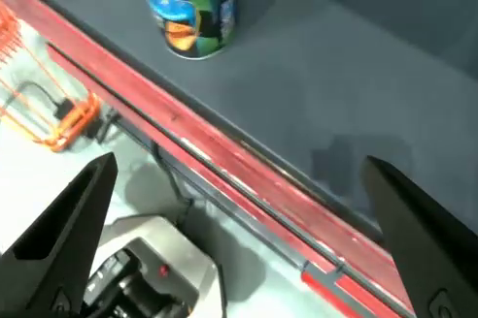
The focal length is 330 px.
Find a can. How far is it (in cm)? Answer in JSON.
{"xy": [194, 20], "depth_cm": 24.2}
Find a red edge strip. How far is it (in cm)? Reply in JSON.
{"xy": [365, 256], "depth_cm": 24.4}
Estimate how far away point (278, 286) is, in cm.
108.7
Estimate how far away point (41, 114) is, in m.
1.37
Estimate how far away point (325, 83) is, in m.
0.27
